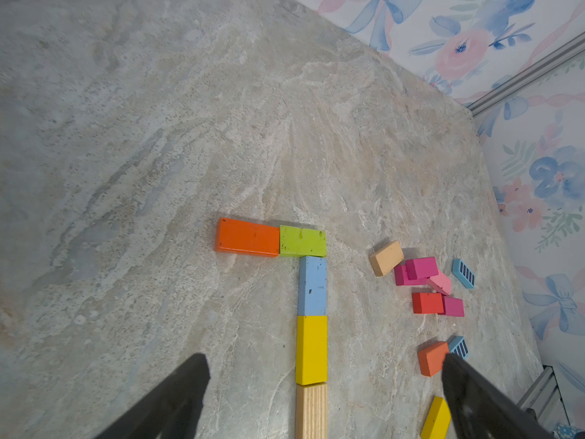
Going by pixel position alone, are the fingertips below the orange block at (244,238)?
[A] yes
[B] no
A
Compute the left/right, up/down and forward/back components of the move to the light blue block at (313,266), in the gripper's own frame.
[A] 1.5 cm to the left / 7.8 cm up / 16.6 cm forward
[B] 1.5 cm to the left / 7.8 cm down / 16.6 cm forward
B
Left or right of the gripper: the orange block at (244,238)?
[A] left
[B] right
A
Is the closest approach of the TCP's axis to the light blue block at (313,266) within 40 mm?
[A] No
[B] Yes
A
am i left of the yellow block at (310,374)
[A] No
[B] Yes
A
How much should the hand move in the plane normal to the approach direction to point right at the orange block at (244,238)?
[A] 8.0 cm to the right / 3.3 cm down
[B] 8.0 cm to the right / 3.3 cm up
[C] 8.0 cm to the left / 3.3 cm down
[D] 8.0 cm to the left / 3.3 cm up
C
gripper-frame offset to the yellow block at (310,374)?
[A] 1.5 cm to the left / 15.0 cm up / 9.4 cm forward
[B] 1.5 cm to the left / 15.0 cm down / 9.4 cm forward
B
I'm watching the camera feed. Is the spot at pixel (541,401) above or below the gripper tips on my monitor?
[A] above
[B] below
B
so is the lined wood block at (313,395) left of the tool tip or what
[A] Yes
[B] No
A
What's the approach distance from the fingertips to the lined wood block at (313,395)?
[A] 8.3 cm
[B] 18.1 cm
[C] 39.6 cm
A
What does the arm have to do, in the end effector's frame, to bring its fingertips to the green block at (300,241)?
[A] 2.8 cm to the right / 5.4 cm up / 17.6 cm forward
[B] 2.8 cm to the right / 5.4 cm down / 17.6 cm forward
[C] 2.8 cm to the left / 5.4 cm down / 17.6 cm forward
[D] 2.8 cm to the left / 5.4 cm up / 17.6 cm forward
C
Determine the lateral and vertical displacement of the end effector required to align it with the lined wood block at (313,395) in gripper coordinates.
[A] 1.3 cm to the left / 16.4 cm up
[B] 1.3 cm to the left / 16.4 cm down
B
